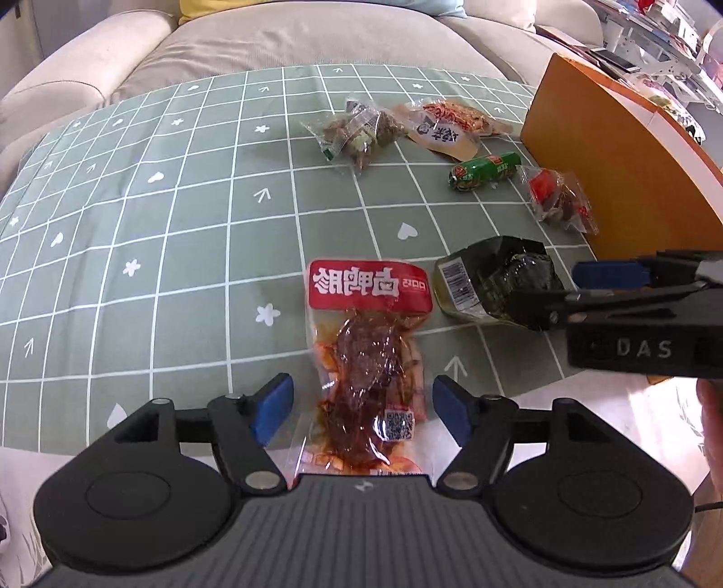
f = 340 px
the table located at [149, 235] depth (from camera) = 8.0 in
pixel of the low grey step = no low grey step in view
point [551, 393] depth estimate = 6.9 in
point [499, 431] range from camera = 3.1 in
